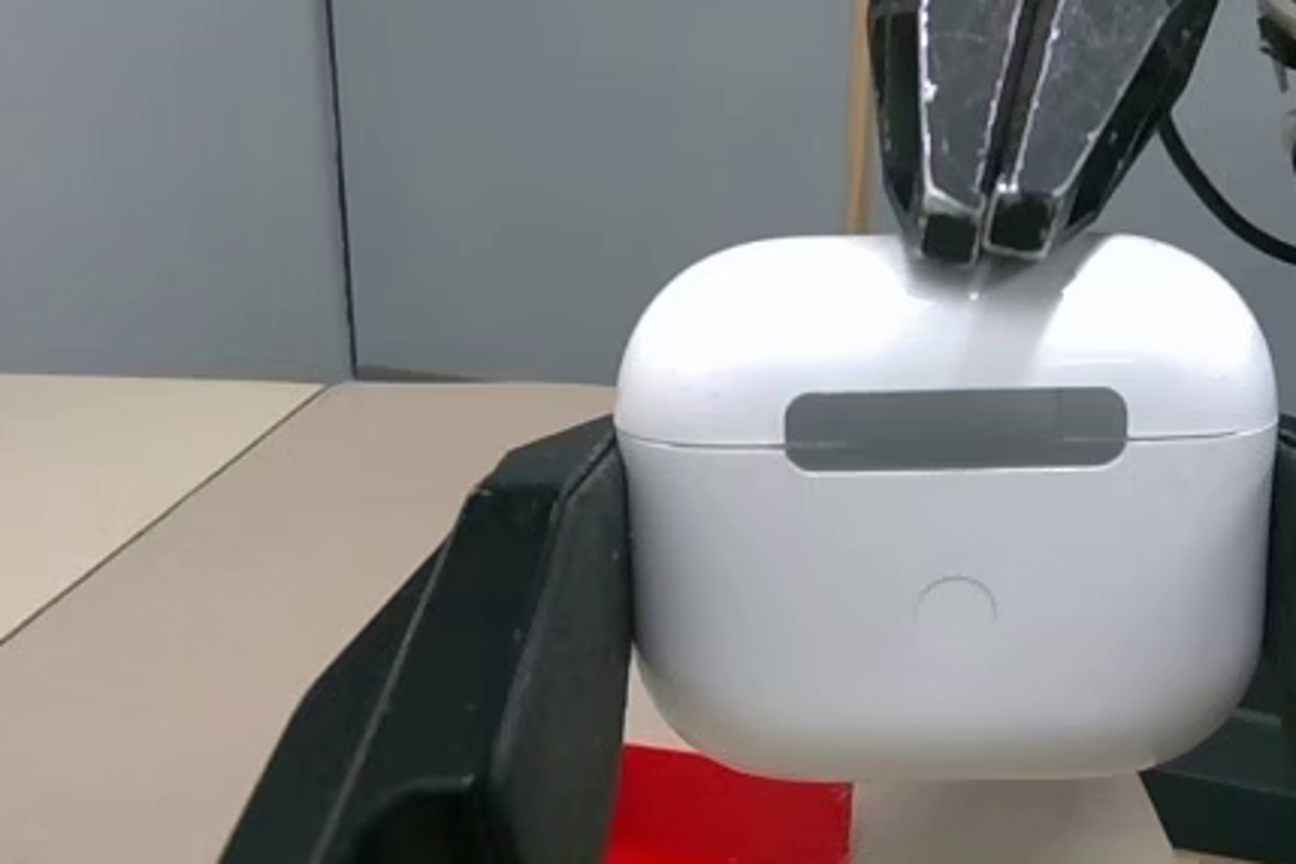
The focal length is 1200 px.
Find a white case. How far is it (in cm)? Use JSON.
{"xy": [953, 515], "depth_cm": 8.8}
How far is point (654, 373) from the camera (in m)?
0.090
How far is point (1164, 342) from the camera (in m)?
0.086
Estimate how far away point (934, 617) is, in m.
0.090
